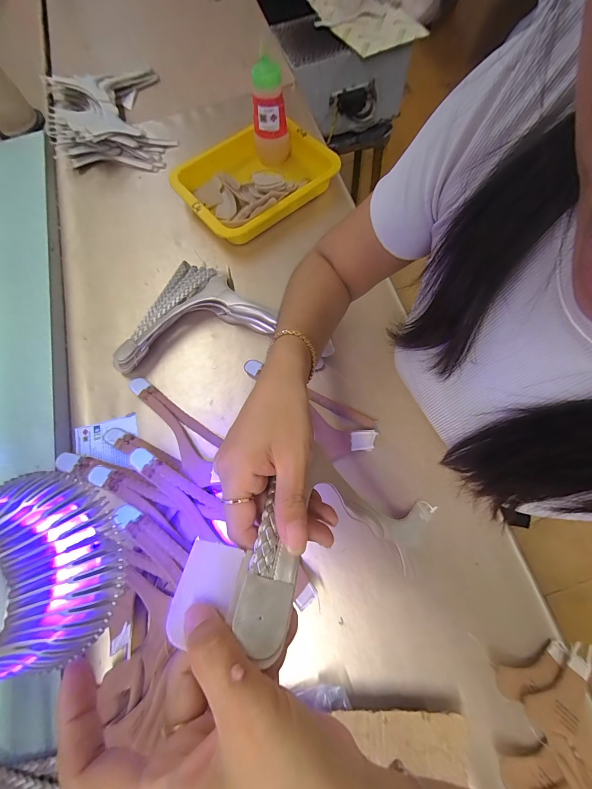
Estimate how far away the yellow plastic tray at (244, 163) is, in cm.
55.4
